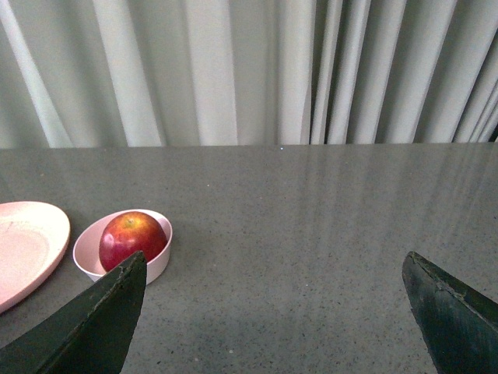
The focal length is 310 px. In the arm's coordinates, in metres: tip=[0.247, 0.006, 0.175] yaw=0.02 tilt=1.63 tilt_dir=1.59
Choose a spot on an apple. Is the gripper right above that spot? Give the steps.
Apple: pixel (133, 238)
Where the gripper would land: below the image
Gap right in the image ≈ -0.147 m
Gap up in the image ≈ 0.215 m
Image right, in the arm's axes = (cos(yaw), sin(yaw)) = (cos(0.02), sin(0.02)) = (1.000, 0.020)
Image up, in the arm's axes = (-sin(yaw), cos(yaw)) = (-0.020, 1.000)
Move = gap right · image right + gap up · image up = -0.147 · (1.000, 0.020) + 0.215 · (-0.020, 1.000) = (-0.151, 0.212) m
New position = tip + move = (0.247, 0.006) + (-0.151, 0.212) = (0.096, 0.218) m
Length of the move = √((-0.151)² + 0.212²) = 0.260 m
Lined up (within 0.02 m)? 0.260 ≥ 0.02, so no
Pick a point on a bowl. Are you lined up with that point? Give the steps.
Bowl: pixel (159, 261)
Where the gripper would land: below the image
Gap right in the image ≈ -0.123 m
Gap up in the image ≈ 0.217 m
Image right, in the arm's axes = (cos(yaw), sin(yaw)) = (cos(0.02), sin(0.02)) = (1.000, 0.020)
Image up, in the arm's axes = (-sin(yaw), cos(yaw)) = (-0.020, 1.000)
Move = gap right · image right + gap up · image up = -0.123 · (1.000, 0.020) + 0.217 · (-0.020, 1.000) = (-0.127, 0.215) m
New position = tip + move = (0.247, 0.006) + (-0.127, 0.215) = (0.120, 0.221) m
Length of the move = √((-0.127)² + 0.215²) = 0.250 m
Lined up (within 0.02 m)? 0.250 ≥ 0.02, so no
